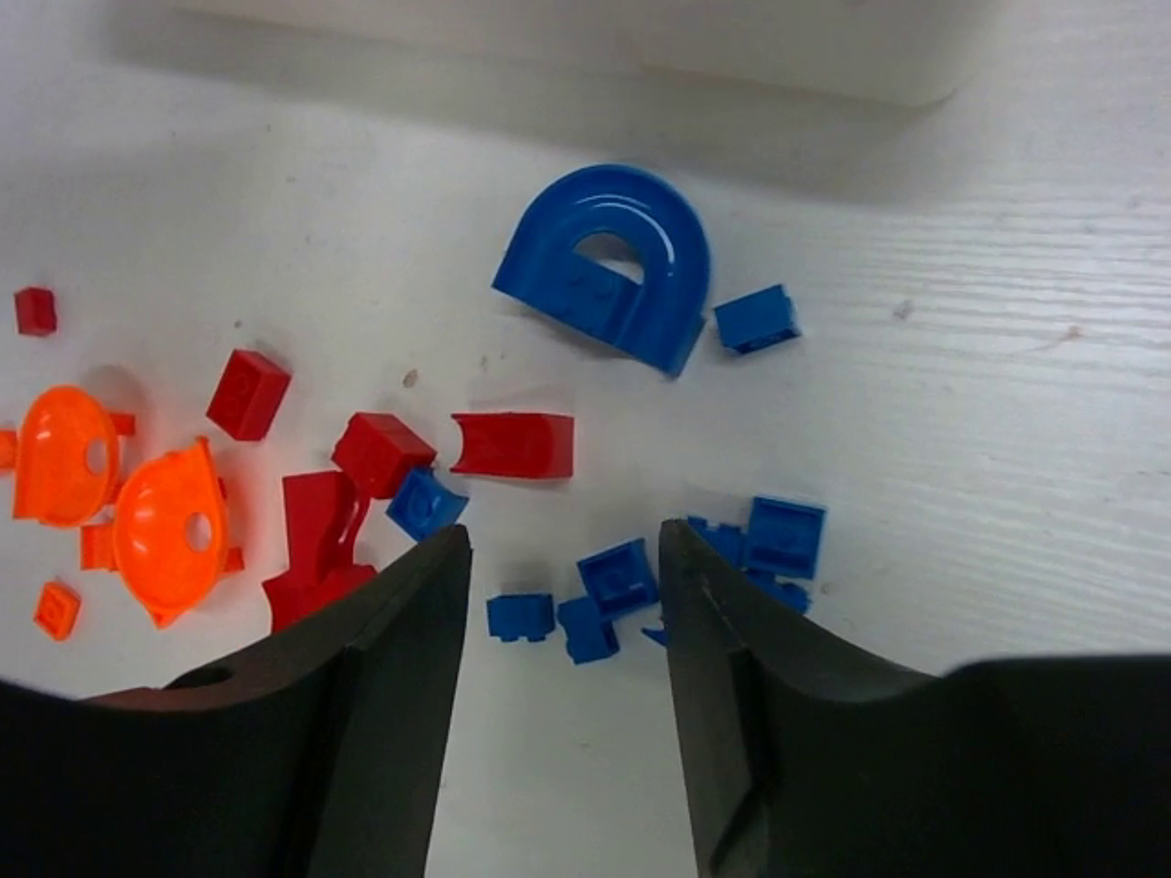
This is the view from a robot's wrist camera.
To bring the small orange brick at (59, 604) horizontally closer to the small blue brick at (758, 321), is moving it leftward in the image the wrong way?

yes

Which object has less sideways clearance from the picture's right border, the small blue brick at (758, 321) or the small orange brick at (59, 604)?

the small blue brick

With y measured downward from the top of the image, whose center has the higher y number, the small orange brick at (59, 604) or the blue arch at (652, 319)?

the small orange brick

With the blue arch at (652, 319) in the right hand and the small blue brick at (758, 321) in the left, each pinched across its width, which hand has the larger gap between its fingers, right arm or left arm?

right arm

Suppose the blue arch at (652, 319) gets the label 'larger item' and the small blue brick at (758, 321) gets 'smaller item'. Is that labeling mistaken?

no

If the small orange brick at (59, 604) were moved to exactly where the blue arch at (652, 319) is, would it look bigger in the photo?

yes

